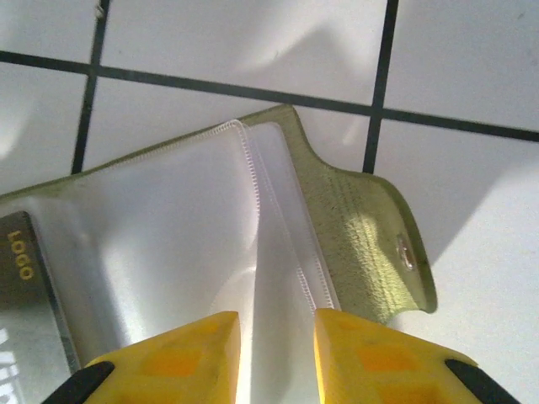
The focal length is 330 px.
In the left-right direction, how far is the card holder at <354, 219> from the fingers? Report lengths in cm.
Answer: 2.6 to the right
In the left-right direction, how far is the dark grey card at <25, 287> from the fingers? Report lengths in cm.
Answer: 7.9 to the left
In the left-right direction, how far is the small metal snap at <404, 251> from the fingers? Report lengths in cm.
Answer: 4.3 to the right
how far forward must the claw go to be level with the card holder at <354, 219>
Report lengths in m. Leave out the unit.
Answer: 0.028
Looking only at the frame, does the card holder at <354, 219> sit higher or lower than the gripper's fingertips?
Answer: higher
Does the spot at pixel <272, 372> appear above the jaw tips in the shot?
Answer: no
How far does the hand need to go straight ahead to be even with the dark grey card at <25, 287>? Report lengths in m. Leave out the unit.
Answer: 0.013
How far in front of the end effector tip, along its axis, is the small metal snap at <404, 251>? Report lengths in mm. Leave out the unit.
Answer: 23
